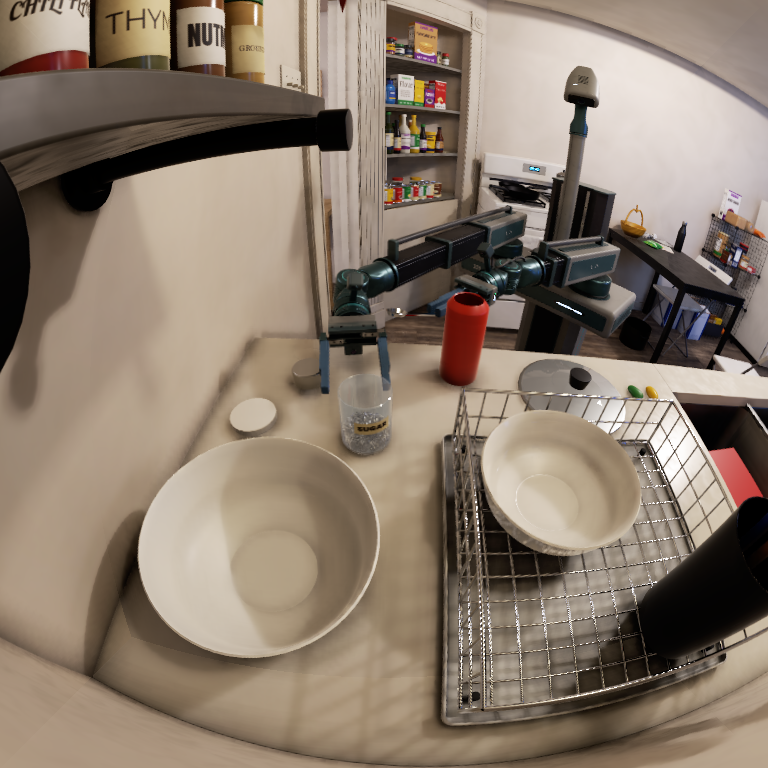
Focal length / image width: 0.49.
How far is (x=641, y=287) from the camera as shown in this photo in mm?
2857

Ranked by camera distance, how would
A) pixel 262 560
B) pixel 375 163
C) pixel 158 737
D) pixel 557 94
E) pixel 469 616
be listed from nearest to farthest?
pixel 158 737 < pixel 469 616 < pixel 262 560 < pixel 375 163 < pixel 557 94

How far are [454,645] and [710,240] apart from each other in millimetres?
4040

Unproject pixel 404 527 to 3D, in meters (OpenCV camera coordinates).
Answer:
(0.025, 0.172, 0.427)

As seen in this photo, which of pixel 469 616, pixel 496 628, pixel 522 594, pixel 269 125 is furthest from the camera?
pixel 522 594

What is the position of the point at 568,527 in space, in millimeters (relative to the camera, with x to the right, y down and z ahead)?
(219, 171, 385)

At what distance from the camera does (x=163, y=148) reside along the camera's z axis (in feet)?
0.751

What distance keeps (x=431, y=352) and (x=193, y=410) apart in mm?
440

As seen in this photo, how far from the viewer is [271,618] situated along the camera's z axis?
0.320 m

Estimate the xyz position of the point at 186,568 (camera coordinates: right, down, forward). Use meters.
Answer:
(-0.215, 0.201, 0.333)

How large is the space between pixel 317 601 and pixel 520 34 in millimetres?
3220

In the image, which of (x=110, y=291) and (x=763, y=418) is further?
(x=763, y=418)

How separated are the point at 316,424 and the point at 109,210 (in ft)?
1.347

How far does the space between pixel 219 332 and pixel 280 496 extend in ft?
1.061

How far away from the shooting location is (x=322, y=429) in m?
0.552

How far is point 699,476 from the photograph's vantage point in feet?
1.494

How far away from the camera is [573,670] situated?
272 millimetres

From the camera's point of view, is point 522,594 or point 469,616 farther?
point 522,594

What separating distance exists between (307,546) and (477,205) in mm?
2858

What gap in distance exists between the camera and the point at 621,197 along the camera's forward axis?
2.387 m

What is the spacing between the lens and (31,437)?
0.733ft

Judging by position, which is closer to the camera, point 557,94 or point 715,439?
point 715,439

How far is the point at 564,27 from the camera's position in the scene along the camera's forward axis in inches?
62.80
